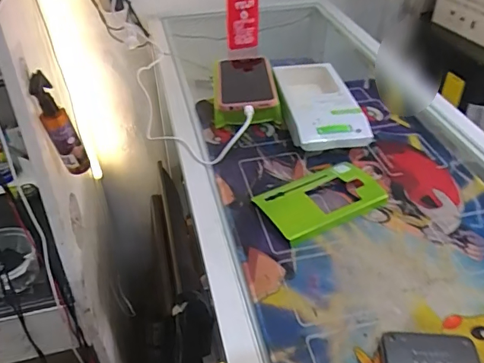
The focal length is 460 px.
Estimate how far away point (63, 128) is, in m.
0.652
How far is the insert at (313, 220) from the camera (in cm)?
50.4
